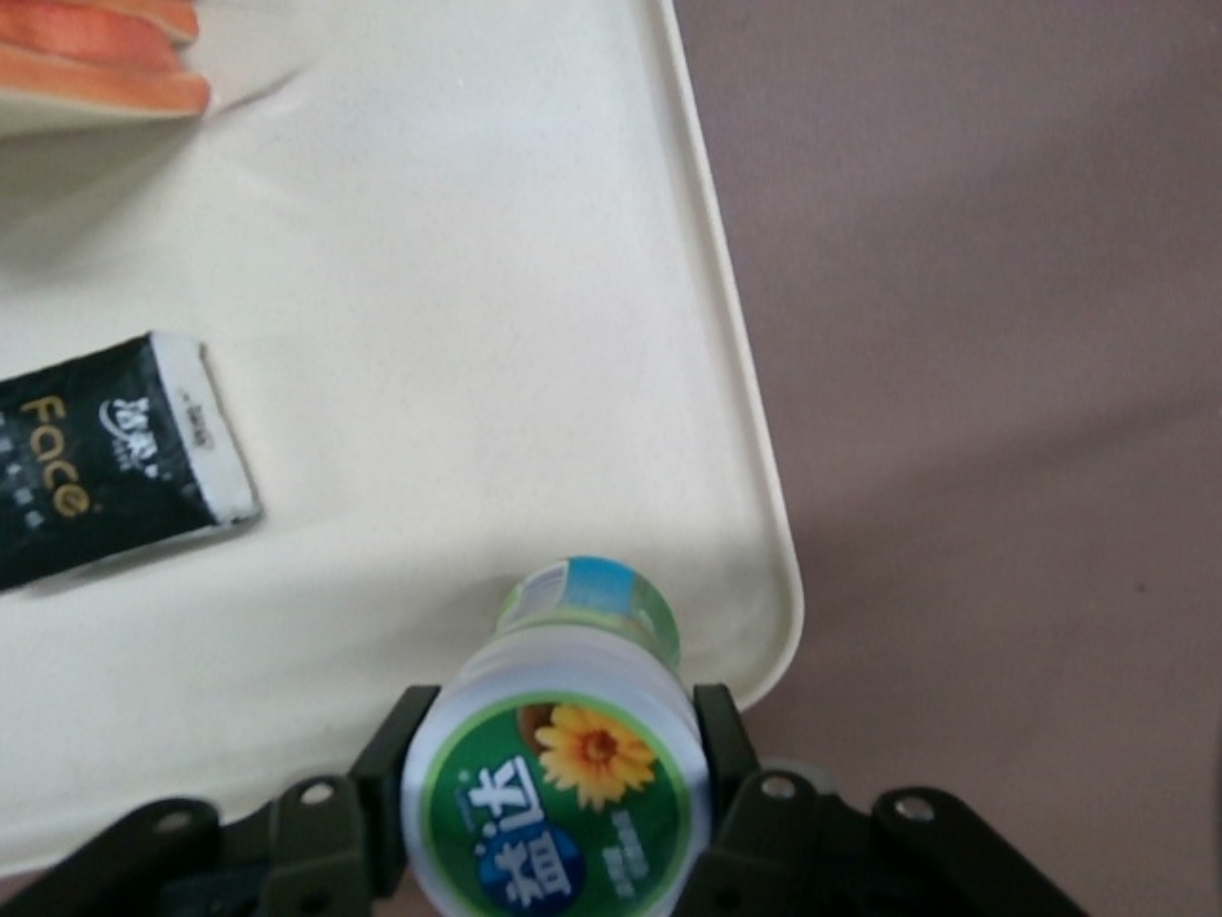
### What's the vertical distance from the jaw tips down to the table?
6.8 cm.

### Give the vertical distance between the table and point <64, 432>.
3.1 cm.

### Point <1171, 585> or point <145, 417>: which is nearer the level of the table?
Point <1171, 585>.

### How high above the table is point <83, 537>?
3.0 cm.

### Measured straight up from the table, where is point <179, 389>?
2.3 cm.

